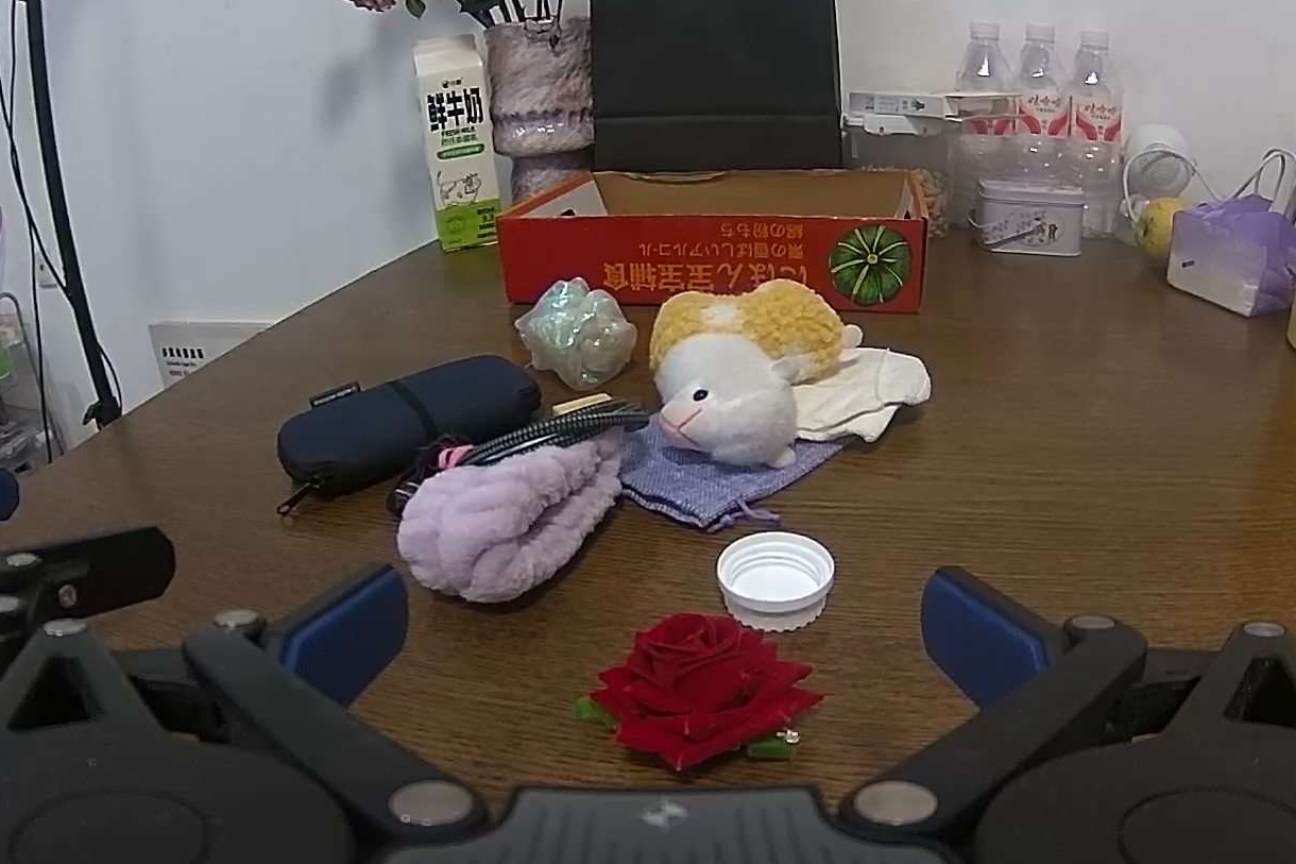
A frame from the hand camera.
In the image, the white bottle cap at pixel (773, 575) is, relative to the purple cloth at pixel (491, 531), on the right.
Sliding the purple cloth at pixel (491, 531) over to the red fabric rose at pixel (703, 685) would move it in the image in this vertical direction: down.
direction to move the red fabric rose at pixel (703, 685) to reach the purple cloth at pixel (491, 531), left or right: left
